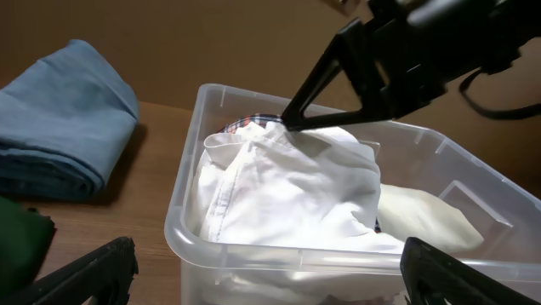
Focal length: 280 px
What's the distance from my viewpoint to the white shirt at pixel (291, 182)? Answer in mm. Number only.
216
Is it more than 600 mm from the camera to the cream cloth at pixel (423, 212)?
no
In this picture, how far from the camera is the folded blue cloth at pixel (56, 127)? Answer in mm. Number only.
326
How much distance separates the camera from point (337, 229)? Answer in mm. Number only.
199
